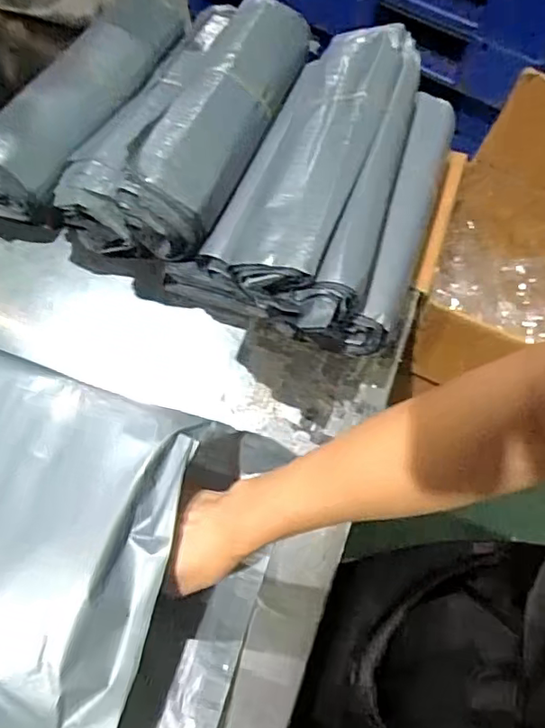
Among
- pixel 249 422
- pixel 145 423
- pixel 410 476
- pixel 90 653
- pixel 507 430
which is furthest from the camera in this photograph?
pixel 249 422

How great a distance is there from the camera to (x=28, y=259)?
2.112 feet

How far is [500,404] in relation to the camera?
29.5 centimetres

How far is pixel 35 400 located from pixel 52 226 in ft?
1.00

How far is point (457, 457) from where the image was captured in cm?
31.0

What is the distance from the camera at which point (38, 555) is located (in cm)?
38.3

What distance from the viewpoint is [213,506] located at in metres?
0.41

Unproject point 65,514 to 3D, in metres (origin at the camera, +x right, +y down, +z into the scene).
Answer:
(-0.144, 0.104, 0.396)

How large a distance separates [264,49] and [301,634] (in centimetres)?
63.1

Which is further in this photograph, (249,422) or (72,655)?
(249,422)

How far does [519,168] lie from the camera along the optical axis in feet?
2.53

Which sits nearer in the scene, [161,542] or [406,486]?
[406,486]

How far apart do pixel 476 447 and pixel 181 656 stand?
284mm

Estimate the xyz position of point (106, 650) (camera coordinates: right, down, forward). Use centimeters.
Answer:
(-10.7, 18.4, 36.5)

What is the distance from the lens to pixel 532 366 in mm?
285

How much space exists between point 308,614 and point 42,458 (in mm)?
250

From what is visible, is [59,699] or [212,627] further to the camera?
[212,627]

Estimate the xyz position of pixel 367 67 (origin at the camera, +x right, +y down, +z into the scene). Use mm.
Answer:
(106, -329, 647)

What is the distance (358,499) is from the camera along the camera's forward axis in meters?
0.35

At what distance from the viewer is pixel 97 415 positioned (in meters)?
0.43

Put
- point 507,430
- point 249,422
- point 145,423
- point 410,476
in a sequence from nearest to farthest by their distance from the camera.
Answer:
point 507,430, point 410,476, point 145,423, point 249,422

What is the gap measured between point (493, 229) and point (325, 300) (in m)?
0.46

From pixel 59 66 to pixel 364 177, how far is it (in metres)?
0.39
